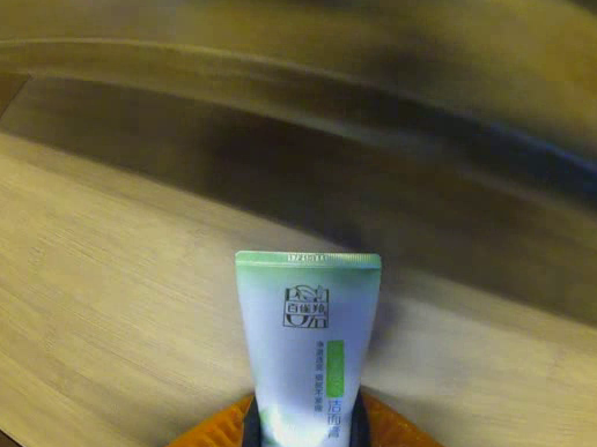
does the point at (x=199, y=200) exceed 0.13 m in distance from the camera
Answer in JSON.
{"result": true}
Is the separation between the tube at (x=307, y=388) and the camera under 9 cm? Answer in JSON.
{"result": false}
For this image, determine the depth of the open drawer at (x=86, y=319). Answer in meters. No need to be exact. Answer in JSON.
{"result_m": 0.16}
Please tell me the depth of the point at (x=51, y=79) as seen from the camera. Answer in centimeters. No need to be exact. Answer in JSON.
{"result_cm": 21}
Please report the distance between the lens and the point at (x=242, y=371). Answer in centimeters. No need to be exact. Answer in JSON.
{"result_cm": 15}
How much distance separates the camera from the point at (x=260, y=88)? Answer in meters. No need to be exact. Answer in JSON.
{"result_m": 0.18}
